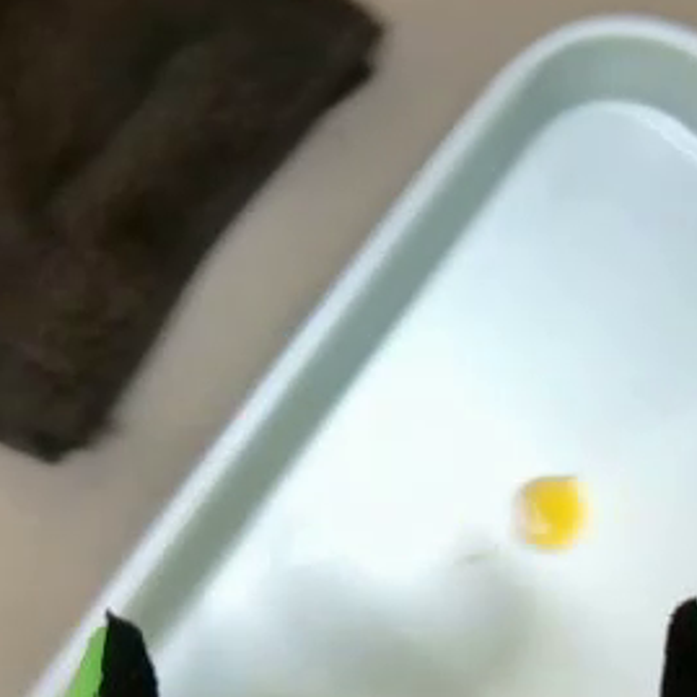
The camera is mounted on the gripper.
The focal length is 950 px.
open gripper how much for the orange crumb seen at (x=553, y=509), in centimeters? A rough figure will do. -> 2cm
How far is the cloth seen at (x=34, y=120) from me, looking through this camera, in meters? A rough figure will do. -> 0.25m
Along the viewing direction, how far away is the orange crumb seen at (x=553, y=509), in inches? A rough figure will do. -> 10in
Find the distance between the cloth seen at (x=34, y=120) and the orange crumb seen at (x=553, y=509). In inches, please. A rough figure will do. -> 7in
